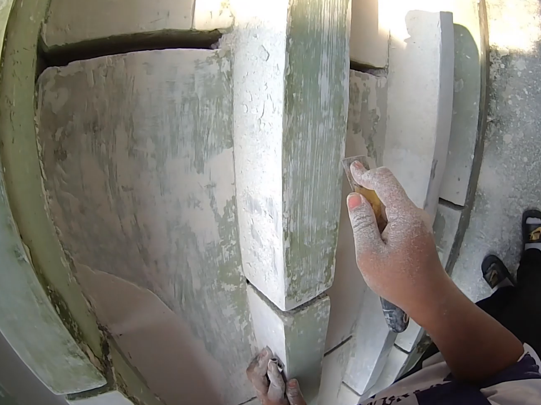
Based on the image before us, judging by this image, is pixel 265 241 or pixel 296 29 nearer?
pixel 296 29

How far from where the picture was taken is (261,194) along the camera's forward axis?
234 mm

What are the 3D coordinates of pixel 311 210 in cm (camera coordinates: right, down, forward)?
(3.8, 0.7, 23.1)

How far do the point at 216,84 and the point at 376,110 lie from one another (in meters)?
0.27

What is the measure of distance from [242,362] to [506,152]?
1.14 meters

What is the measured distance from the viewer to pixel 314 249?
25.1 centimetres

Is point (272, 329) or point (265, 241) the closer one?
point (265, 241)

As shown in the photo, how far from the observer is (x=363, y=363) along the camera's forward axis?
0.57 meters

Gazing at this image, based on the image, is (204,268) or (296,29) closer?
(296,29)

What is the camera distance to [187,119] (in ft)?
0.74

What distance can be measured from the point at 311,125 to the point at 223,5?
0.527 ft

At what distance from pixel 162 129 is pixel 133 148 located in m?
0.03

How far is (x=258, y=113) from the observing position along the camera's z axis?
20.9cm

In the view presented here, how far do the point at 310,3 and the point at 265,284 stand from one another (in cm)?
28.0

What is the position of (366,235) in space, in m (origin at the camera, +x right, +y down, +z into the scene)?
(0.080, 0.028, 0.202)

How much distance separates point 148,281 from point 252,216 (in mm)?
138

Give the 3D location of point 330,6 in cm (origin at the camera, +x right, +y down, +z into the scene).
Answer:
(4.4, -17.1, 16.8)

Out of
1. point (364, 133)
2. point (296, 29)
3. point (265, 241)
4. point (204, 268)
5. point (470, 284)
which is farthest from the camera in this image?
point (470, 284)

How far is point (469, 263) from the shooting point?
2.926ft

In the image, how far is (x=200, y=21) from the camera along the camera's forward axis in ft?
0.64

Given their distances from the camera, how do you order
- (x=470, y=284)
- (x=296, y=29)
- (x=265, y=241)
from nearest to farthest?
(x=296, y=29) < (x=265, y=241) < (x=470, y=284)

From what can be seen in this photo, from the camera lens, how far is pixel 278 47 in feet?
0.55

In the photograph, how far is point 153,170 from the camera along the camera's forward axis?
222 millimetres
